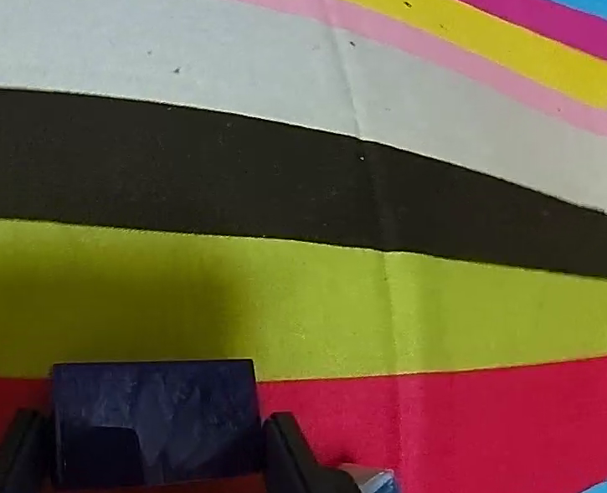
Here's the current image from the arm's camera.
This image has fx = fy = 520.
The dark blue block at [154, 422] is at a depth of 10.2 cm.
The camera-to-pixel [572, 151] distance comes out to 29.2 cm.
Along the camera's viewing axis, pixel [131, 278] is 13.3 cm out.
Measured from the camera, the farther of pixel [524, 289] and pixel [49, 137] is pixel [524, 289].
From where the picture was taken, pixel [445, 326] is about 18.7 cm away.
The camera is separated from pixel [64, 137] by 13.6 cm.
